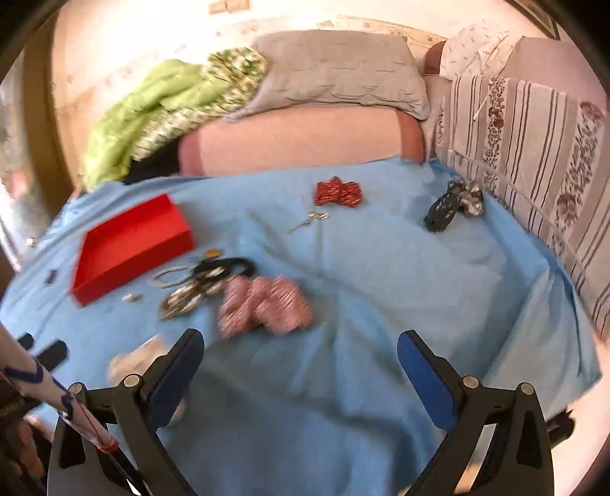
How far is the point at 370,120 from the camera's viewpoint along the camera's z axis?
607mm

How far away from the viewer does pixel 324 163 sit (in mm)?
664

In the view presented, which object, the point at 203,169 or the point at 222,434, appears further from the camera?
the point at 203,169

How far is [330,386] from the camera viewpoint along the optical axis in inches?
7.15

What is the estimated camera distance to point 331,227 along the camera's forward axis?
14.78 inches

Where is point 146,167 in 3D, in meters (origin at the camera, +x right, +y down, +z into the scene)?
(-0.554, -0.343, 0.657)

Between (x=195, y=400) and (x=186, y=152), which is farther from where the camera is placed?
(x=186, y=152)

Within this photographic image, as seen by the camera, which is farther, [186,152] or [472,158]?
[186,152]

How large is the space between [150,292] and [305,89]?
2.158 feet

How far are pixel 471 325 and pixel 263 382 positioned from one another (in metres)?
0.226

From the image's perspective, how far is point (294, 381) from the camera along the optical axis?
0.186 metres

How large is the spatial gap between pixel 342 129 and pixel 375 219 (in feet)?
1.316

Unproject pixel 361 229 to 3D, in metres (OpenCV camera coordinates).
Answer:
(0.097, -0.054, 0.364)

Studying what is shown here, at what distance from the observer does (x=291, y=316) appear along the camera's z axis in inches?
8.70

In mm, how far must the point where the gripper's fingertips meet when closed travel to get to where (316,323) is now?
109

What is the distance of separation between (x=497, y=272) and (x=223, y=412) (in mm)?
393

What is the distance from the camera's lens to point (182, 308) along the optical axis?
0.830ft

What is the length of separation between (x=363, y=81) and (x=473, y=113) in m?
0.348

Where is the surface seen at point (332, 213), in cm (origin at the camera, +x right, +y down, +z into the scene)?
(5.6, -8.8, 40.7)

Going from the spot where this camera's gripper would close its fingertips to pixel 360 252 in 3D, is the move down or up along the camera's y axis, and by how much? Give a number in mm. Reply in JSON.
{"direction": "up", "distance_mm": 52}

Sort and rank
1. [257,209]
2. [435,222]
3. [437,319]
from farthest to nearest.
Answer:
1. [257,209]
2. [435,222]
3. [437,319]

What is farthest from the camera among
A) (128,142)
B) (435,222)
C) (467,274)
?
(128,142)

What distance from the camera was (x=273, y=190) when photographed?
1.656 ft

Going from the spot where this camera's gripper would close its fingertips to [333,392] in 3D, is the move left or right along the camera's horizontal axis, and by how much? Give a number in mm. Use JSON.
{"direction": "right", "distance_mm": 27}

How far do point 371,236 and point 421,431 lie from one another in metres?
0.277

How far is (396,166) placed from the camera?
1.931ft

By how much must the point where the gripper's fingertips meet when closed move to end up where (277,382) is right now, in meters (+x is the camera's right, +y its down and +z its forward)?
(-0.021, 0.067, 0.056)
